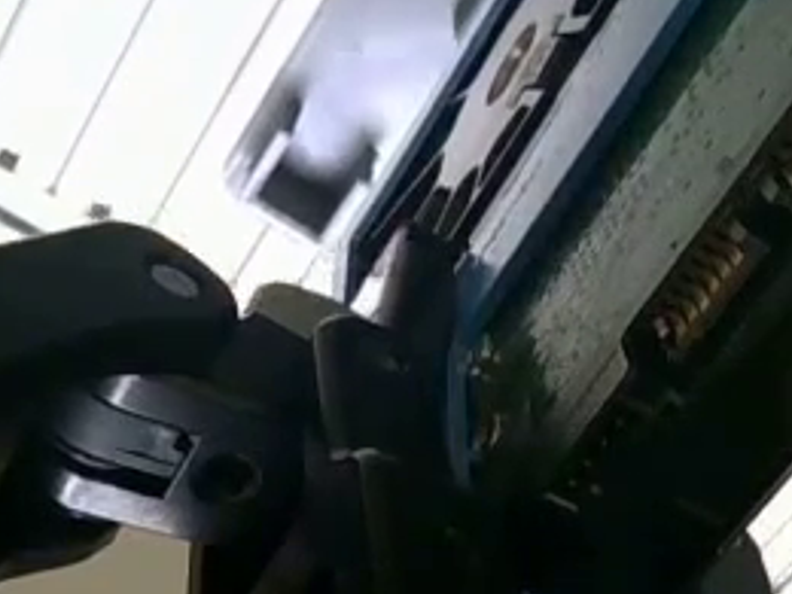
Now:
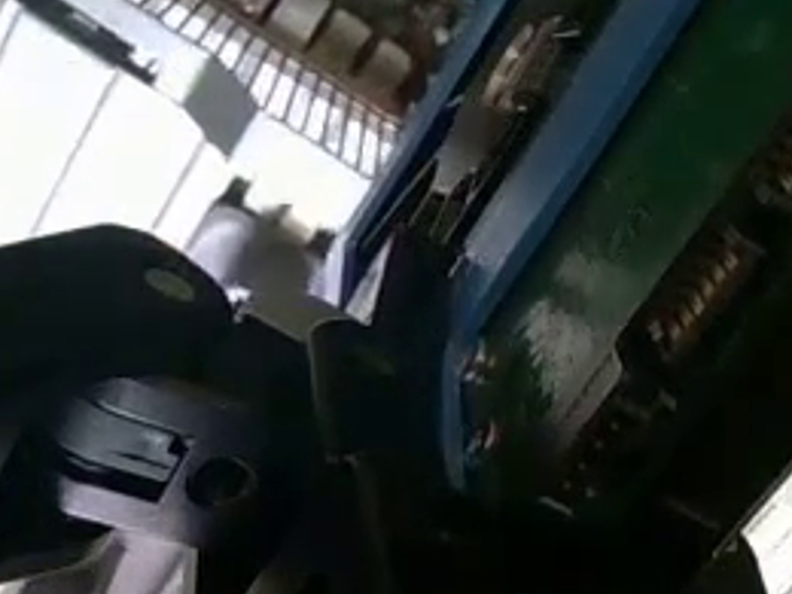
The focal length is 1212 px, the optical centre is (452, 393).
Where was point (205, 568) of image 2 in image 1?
on the gripper
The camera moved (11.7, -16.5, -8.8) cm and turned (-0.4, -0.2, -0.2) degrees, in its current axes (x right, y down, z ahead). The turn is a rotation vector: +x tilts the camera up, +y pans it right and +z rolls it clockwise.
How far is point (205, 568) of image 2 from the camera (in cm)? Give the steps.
Same point in image 1: it moves with the camera, so can't triangulate
Depth by eye ≈ 11.3 cm
